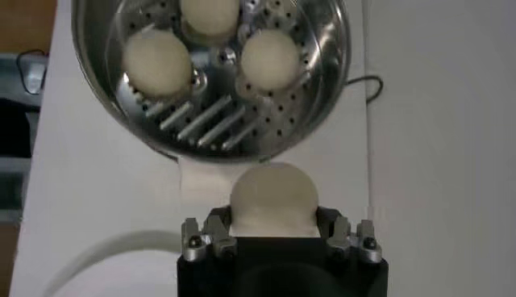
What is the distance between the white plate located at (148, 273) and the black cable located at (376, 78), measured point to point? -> roughly 55.5 centimeters
